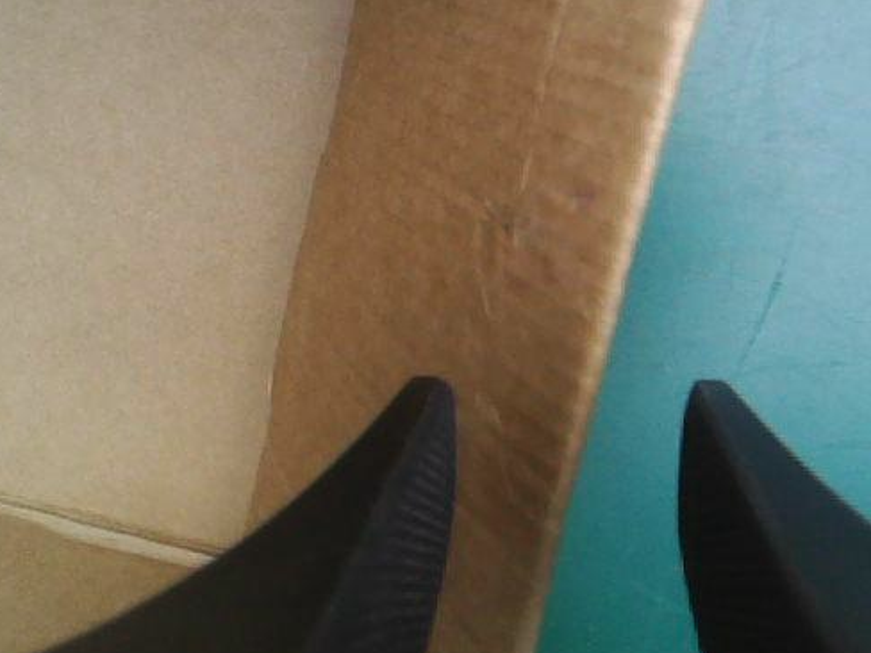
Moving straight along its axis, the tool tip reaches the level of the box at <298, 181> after 10.5 centimeters.
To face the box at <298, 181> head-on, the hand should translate 6.6 centimeters to the left and 0.2 centimeters up.
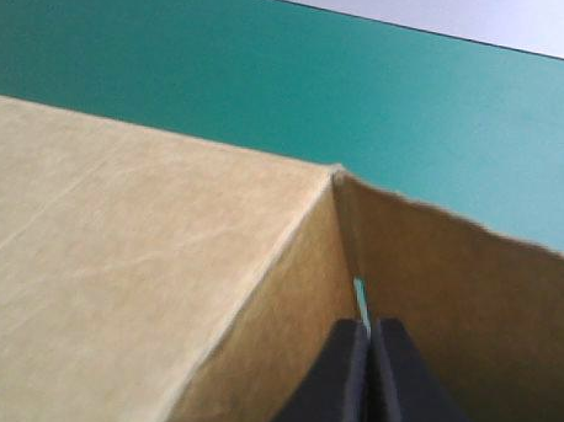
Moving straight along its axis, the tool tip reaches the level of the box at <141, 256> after 1.4 centimeters.
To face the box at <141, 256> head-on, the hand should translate 4.8 centimeters to the left and 1.7 centimeters up.
